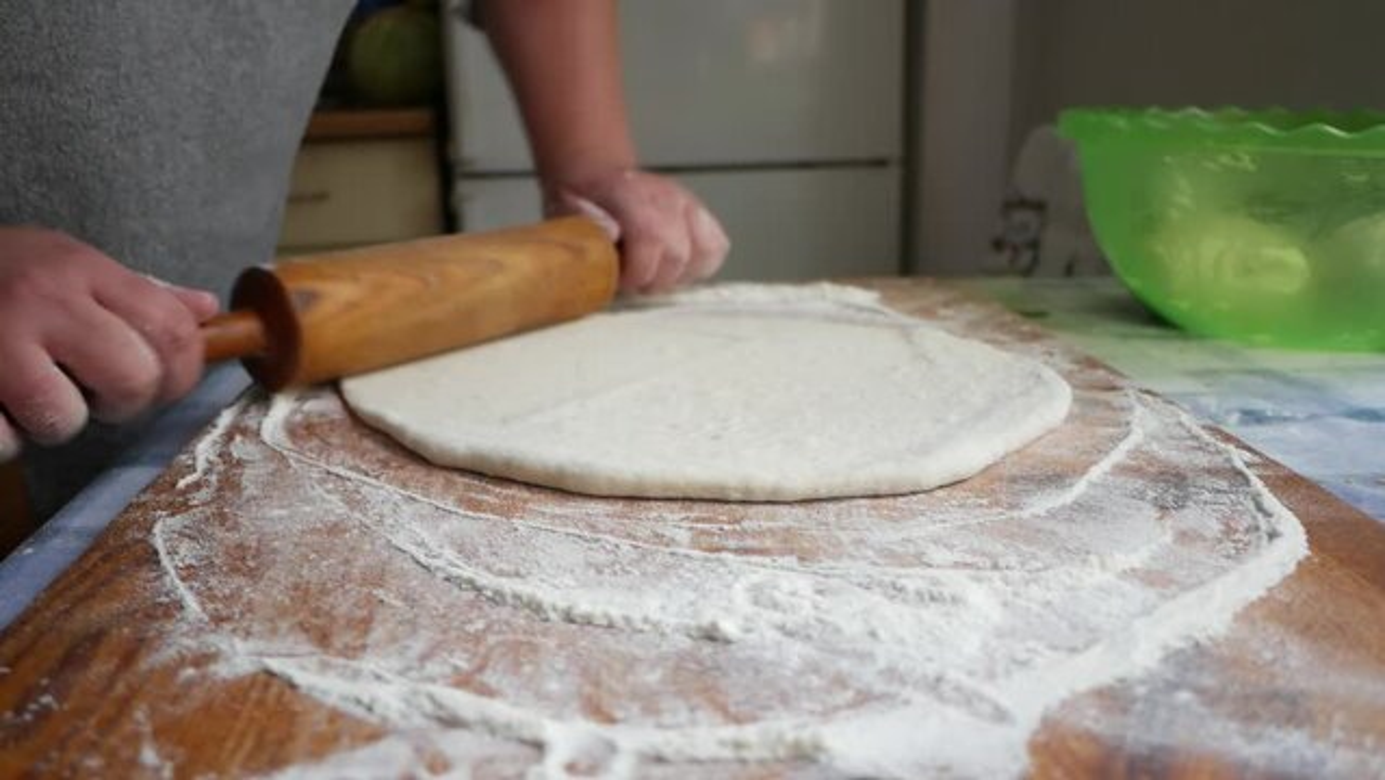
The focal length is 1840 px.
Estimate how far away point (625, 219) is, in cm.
114.0
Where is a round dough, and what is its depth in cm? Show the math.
Location: (720, 397)
Edge pixels: (350, 404), (1065, 397)
Apparent span = sqrt((1065 - 350)**2 + (404 - 397)**2) = 715 px
Physical span ~ 35.8 cm
Distance = focal length * physical span / apparent span = 1840 * 35.8 / 715 = 92.1 cm
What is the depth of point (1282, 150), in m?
0.993
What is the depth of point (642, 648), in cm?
70.5
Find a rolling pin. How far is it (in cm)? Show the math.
Location: (410, 300)
Edge pixels: (206, 339), (618, 261)
Apparent span = sqrt((618 - 206)**2 + (339 - 261)**2) = 419 px
Physical span ~ 22.7 cm
Distance = focal length * physical span / apparent span = 1840 * 22.7 / 419 = 99.7 cm
